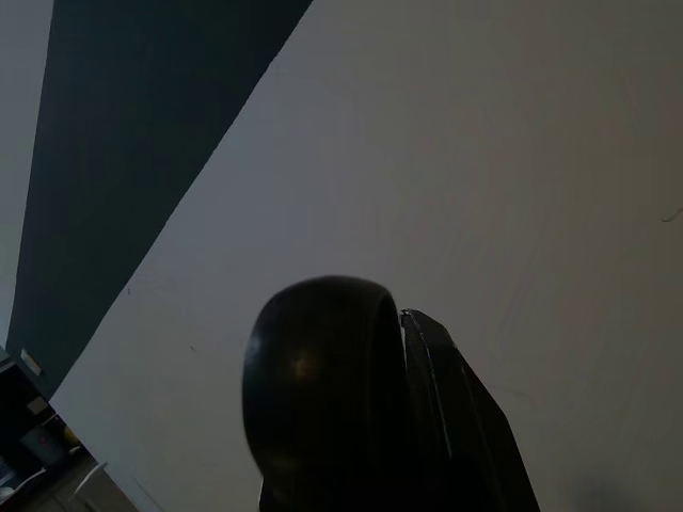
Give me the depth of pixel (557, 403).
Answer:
0.266 meters
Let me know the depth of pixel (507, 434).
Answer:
0.074 meters
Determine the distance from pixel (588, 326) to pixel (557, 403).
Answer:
0.061 meters
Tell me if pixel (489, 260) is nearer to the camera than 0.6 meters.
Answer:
Yep
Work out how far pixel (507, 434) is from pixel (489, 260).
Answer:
0.186 meters
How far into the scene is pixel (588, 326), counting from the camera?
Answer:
0.235 meters
